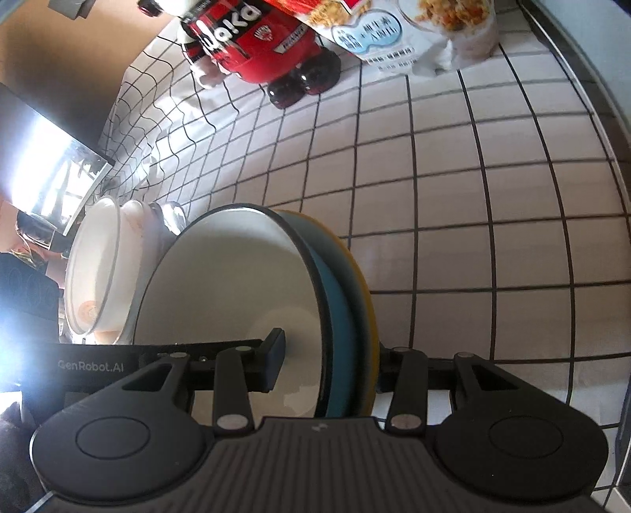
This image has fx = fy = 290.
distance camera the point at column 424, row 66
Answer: From the lens, the point at column 424, row 66 is about 18.7 centimetres away.
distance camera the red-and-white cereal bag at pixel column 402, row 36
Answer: From the lens, the red-and-white cereal bag at pixel column 402, row 36 is about 16.3 centimetres away.
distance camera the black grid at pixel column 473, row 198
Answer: From the lens, the black grid at pixel column 473, row 198 is about 16.0 centimetres away.
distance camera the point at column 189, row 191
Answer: From the lens, the point at column 189, row 191 is about 37.0 centimetres away.
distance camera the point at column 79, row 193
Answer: From the lens, the point at column 79, row 193 is about 54.4 centimetres away.
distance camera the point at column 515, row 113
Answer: From the lens, the point at column 515, row 113 is about 15.2 centimetres away.
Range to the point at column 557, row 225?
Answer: The point at column 557, row 225 is at a depth of 12.5 centimetres.
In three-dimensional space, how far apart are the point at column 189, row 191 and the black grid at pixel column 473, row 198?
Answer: A straight line from the point at column 189, row 191 to the black grid at pixel column 473, row 198 would be 35.1 centimetres long.
